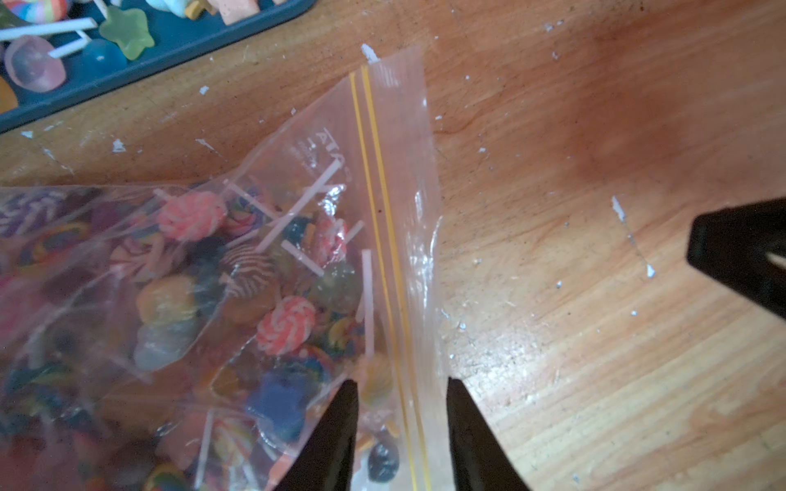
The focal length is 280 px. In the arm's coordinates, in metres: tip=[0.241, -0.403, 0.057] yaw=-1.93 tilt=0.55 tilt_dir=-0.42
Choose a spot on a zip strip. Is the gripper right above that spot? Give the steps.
Zip strip: at (402, 401)
Where the gripper would land: (394, 354)
Gap right in the picture ≈ 0.004 m
Gap up in the picture ≈ -0.021 m
Picture right, in the arm's axes = (cos(yaw), sin(yaw)) = (cos(-1.93), sin(-1.93)) = (-0.352, -0.936)
Picture up, in the arm's axes = (-sin(yaw), cos(yaw)) = (0.936, -0.352)
Move = gap right × picture right + gap up × picture up = 0.004 × (-0.352, -0.936) + (-0.021) × (0.936, -0.352) = (-0.021, 0.004) m
Target = tip + move = (0.241, -0.403) + (-0.021, 0.004) = (0.220, -0.399) m
Length of the move = √((-0.021)² + 0.004²) = 0.021 m
Lined up (within 0.02 m)? 0.021 ≥ 0.02, so no
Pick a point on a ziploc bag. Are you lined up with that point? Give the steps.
Ziploc bag: at (176, 372)
Where the gripper would land: (394, 354)
Gap right in the picture ≈ -0.091 m
Gap up in the picture ≈ 0.000 m
Picture right, in the arm's axes = (cos(yaw), sin(yaw)) = (cos(-1.93), sin(-1.93)) = (-0.352, -0.936)
Picture up, in the arm's axes = (-sin(yaw), cos(yaw)) = (0.936, -0.352)
Move = gap right × picture right + gap up × picture up = -0.091 × (-0.352, -0.936) + 0.000 × (0.936, -0.352) = (0.032, 0.085) m
Target = tip + move = (0.241, -0.403) + (0.032, 0.085) = (0.273, -0.318) m
Length of the move = √(0.032² + 0.085²) = 0.091 m
Lined up (within 0.02 m)? 0.091 ≥ 0.02, so no
